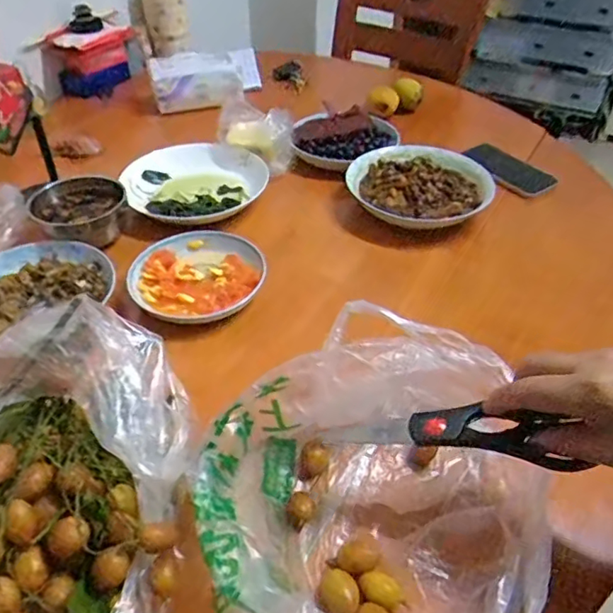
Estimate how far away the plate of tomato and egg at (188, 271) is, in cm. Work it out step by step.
Opposite edges: (126, 276), (265, 276)
Actual span ≈ 16.2 cm
Apparent span = 265 - 126 = 139 px
Focal length ≈ 550 px
Depth = focal length * actual span / apparent span = 550 * 16.2 / 139 = 64.1 cm
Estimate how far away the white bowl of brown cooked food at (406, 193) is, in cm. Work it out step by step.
Opposite edges: (346, 185), (496, 185)
Actual span ≈ 21.0 cm
Apparent span = 496 - 346 = 150 px
Depth = focal length * actual span / apparent span = 550 * 21.0 / 150 = 77.0 cm
